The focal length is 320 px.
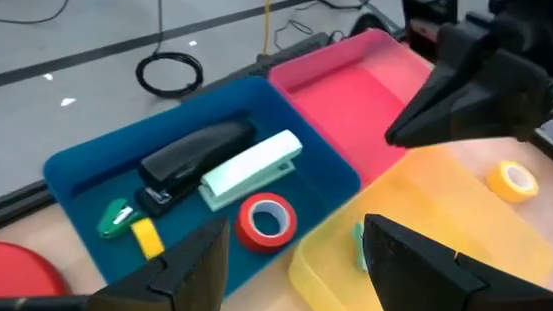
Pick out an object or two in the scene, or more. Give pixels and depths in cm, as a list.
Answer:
- blue tray (91,169): 30.7 cm
- pink tray (346,89): 53.1 cm

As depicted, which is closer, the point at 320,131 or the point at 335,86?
the point at 320,131

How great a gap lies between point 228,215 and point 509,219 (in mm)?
323

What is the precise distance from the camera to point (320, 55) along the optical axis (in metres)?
0.470

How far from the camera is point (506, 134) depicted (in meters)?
0.204

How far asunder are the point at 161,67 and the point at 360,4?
1.604 m

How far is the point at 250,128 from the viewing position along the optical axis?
0.379m

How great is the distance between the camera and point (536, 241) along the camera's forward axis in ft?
1.195

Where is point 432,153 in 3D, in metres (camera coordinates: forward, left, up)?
(0.413, -0.195, 0.002)

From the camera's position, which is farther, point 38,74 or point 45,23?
point 45,23

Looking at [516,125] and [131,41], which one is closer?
[516,125]

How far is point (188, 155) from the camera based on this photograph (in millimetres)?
311

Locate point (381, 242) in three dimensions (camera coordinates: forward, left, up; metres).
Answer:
(0.091, -0.029, -0.024)

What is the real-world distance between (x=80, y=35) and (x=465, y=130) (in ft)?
5.929

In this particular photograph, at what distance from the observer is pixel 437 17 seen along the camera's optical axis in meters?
0.231

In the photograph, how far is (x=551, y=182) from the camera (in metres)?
0.542

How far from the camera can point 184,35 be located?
1.735 metres

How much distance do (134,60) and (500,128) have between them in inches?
64.00
